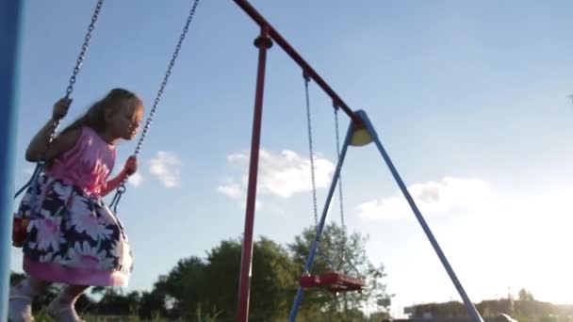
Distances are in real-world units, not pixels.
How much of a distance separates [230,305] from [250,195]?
21576mm

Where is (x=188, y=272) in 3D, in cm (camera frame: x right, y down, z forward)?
(-495, 566, 2812)

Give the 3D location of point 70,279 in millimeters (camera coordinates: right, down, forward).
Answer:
(-818, 447, 2098)

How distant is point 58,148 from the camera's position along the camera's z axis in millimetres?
2309

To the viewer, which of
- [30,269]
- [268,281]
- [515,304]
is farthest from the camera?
[268,281]

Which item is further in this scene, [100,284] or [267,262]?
[267,262]

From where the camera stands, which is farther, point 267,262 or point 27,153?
point 267,262

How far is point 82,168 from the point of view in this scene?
236cm

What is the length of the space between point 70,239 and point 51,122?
45 centimetres

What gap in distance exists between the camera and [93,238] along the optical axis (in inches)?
86.0

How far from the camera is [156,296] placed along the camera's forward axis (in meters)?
37.6

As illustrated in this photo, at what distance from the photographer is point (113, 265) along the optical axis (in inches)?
87.4

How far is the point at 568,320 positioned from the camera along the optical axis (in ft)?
31.6

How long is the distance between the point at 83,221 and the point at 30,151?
34 centimetres

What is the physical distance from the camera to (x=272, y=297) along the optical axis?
22625 millimetres

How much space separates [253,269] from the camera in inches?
915

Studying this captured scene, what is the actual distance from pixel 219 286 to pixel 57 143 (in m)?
23.1

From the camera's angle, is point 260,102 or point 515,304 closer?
point 260,102

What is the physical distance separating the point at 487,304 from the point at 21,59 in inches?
525

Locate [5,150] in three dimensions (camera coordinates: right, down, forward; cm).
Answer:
(-73, -3, 144)

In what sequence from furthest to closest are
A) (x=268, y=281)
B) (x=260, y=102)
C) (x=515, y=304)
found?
(x=268, y=281), (x=515, y=304), (x=260, y=102)

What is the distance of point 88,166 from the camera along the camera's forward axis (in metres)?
2.38

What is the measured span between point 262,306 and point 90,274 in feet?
68.5
